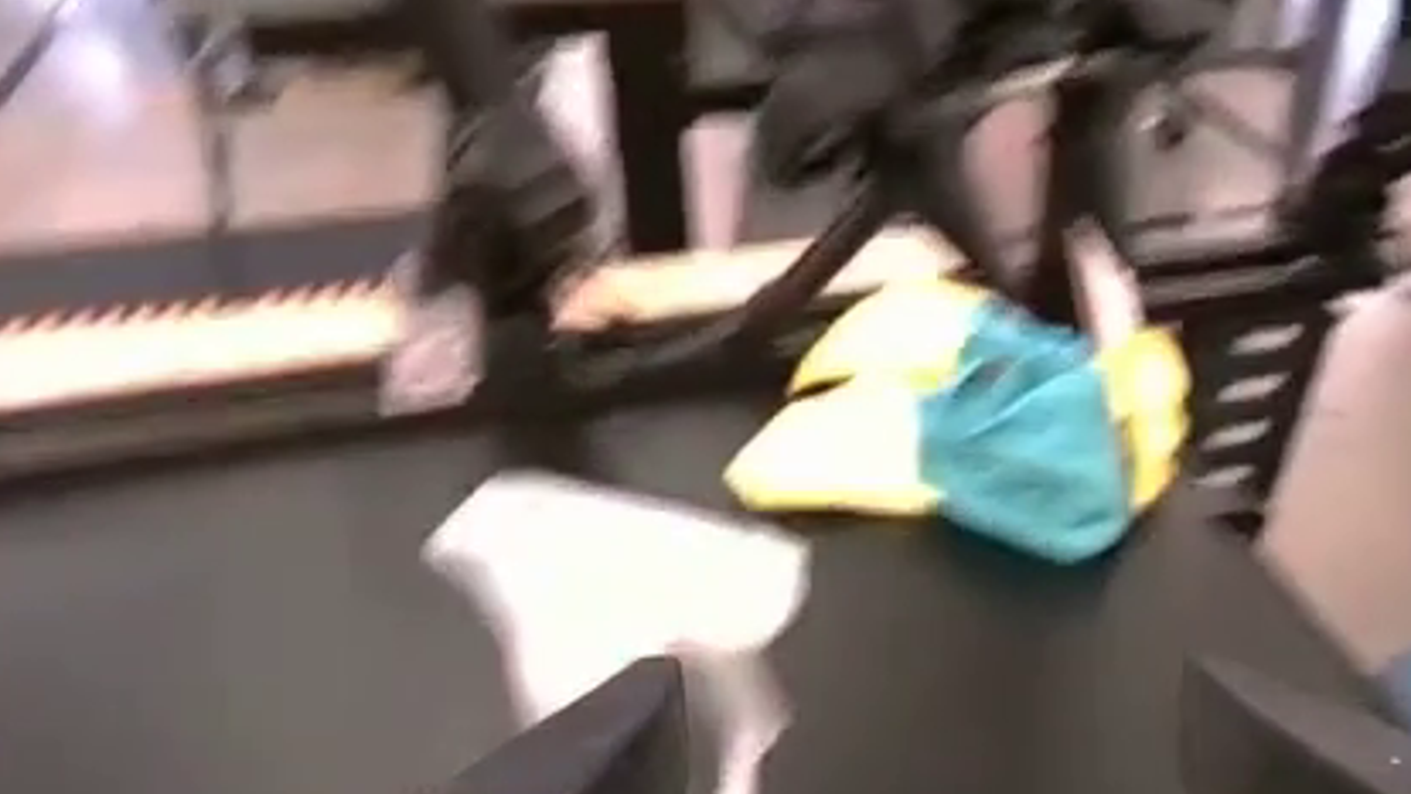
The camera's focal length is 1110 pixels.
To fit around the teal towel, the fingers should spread 11 centimetres.
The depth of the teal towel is 59 centimetres.
